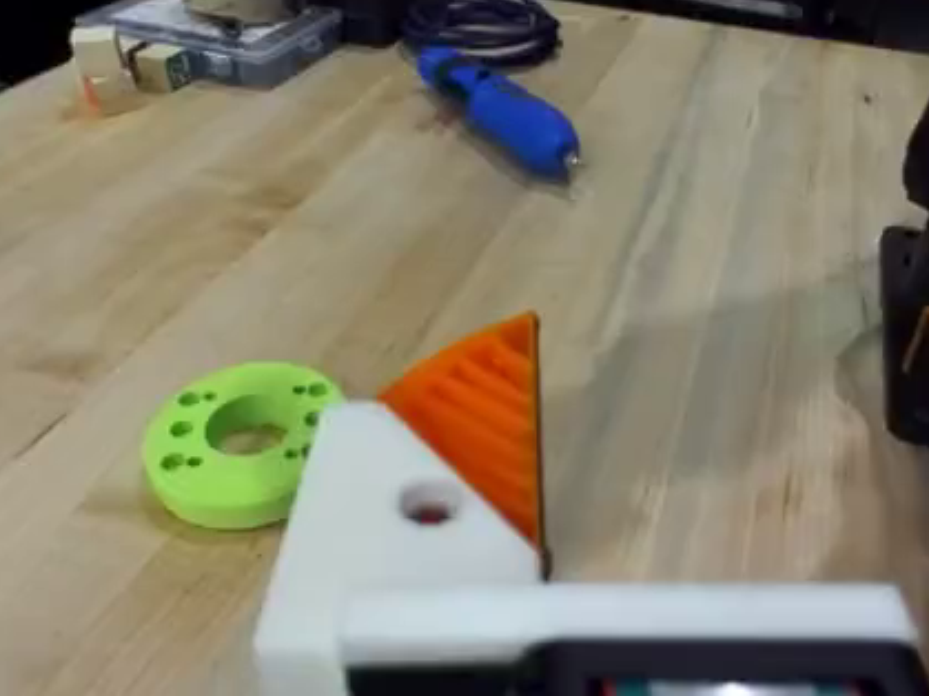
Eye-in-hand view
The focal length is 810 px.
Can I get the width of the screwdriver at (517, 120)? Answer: Probably around 4.5cm.
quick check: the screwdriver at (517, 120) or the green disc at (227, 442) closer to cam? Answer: I'd say the green disc.
